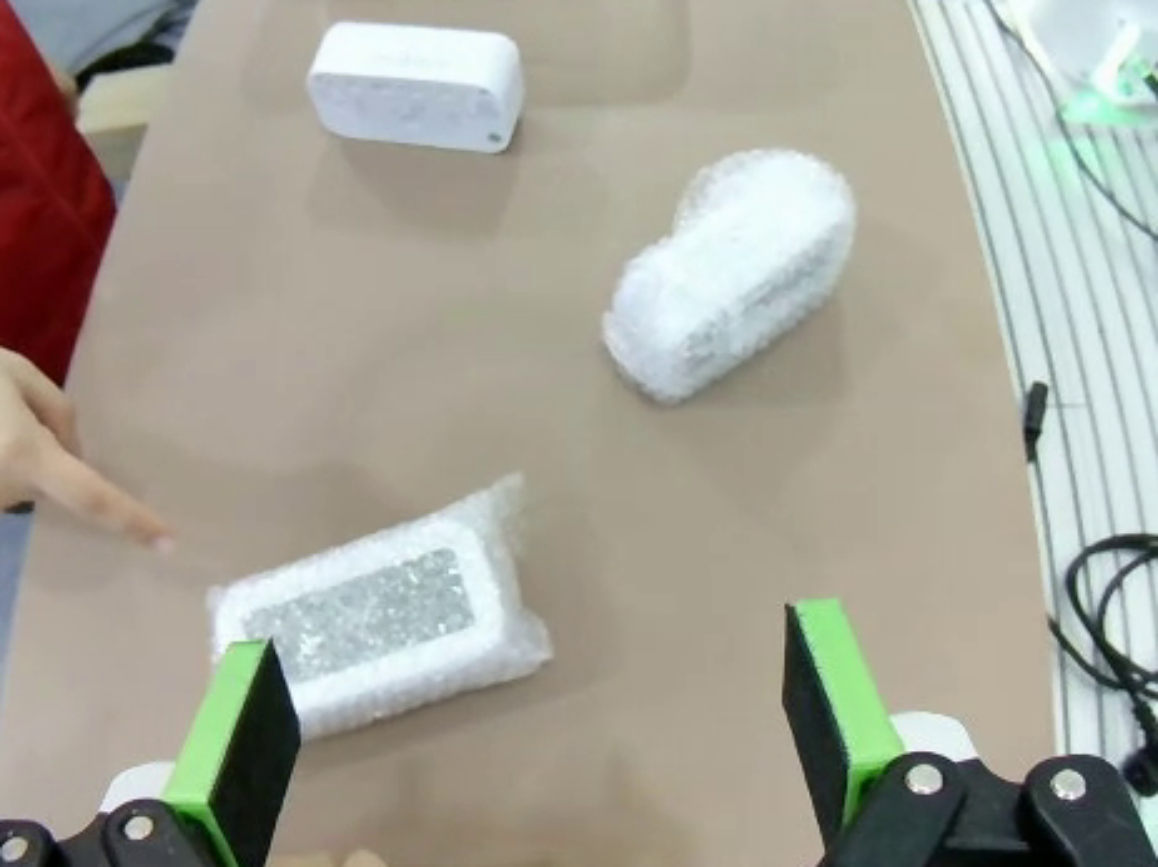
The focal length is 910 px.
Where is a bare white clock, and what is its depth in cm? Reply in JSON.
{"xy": [419, 86], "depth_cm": 55.3}
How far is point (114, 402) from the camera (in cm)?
54.2
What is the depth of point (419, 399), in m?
0.525
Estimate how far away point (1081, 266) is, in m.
0.682
